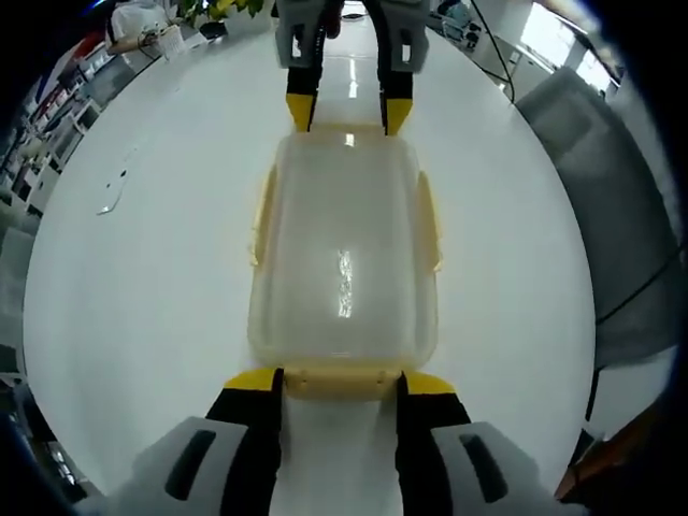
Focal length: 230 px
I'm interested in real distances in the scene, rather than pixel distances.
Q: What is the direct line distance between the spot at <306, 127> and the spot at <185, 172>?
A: approx 123 millimeters
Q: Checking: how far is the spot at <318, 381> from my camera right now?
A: 104 millimeters from the camera.
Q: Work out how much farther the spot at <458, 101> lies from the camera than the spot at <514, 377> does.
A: 90 millimeters more distance.
